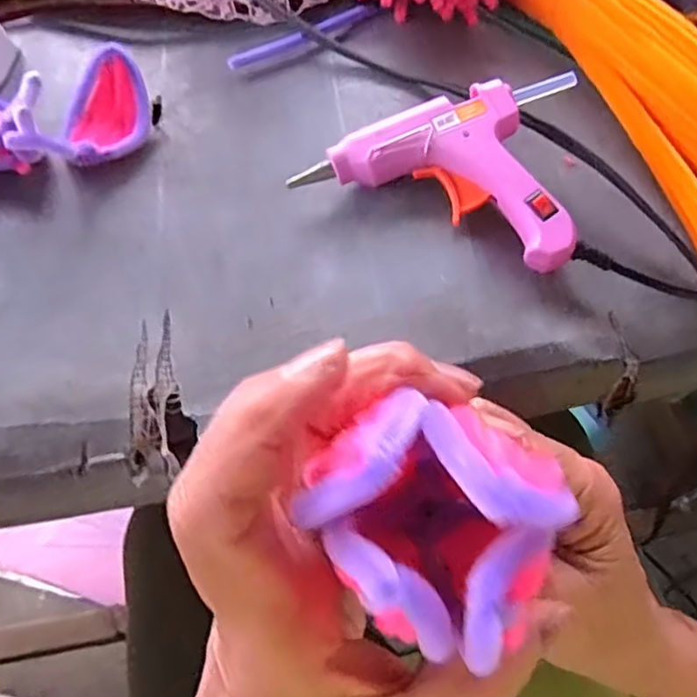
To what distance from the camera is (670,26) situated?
0.328 m

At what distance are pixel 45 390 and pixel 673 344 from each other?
0.940 feet

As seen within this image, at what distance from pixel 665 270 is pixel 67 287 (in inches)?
11.60

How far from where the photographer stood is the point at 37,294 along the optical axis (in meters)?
0.309

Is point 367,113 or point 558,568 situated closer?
point 558,568

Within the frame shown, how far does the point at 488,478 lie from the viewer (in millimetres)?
117

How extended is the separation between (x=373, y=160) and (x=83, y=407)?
0.171m

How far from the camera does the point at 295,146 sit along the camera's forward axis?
0.354 metres

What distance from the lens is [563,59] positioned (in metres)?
0.377

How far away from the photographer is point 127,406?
276 mm

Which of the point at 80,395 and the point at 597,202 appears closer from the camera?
the point at 80,395

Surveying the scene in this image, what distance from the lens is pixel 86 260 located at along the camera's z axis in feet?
1.051

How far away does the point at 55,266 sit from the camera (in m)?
0.318

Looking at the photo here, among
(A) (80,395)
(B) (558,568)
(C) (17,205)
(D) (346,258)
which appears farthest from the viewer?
(C) (17,205)

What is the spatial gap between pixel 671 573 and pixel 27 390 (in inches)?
36.96

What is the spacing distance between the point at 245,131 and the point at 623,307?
23.3 cm

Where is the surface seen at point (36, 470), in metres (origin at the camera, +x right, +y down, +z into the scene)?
(-0.120, 0.047, 0.268)

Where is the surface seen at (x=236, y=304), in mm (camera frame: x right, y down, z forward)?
(-51, -22, 304)

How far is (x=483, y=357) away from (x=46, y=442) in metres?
0.183

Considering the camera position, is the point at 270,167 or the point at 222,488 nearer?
the point at 222,488

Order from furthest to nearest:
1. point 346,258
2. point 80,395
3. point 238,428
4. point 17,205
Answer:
point 17,205 → point 346,258 → point 80,395 → point 238,428

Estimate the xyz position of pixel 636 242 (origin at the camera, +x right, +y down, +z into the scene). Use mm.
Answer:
(156, -58, 312)

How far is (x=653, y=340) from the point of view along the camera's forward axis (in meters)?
0.289
